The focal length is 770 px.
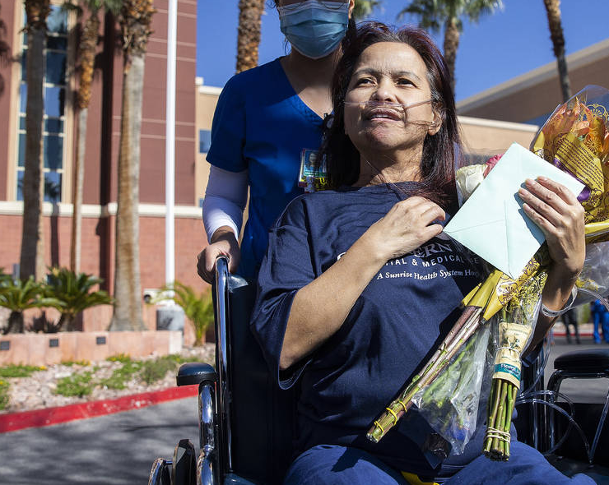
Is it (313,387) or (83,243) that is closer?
(313,387)

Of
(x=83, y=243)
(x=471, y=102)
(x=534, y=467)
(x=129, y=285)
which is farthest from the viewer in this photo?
(x=471, y=102)

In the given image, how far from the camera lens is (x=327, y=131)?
2.42 metres

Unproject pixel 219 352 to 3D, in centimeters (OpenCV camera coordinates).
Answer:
(-23, 29, 207)

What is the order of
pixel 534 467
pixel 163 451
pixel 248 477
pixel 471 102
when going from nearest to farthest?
1. pixel 534 467
2. pixel 248 477
3. pixel 163 451
4. pixel 471 102

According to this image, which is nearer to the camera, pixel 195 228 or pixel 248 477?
pixel 248 477

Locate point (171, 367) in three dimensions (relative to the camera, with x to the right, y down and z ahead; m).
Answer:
(-1.86, 1.74, 10.84)

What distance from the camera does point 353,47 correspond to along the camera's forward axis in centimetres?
228

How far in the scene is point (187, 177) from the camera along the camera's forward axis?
2971cm

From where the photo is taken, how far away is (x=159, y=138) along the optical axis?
28.9 metres

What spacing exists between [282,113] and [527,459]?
4.56 ft

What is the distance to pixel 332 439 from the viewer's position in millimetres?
1811

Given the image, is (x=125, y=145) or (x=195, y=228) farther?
(x=195, y=228)

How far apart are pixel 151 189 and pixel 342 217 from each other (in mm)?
27149

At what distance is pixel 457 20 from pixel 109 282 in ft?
53.3

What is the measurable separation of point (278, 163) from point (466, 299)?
104 centimetres

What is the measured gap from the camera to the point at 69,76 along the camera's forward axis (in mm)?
29248

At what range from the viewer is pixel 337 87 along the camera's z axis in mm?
2355

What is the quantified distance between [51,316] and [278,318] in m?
21.2

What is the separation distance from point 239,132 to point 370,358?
122 cm

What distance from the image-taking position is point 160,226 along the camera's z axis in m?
28.1

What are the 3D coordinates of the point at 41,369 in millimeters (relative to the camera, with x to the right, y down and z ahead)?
(-3387, 1632, 9973)

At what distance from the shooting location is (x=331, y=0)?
2.71m
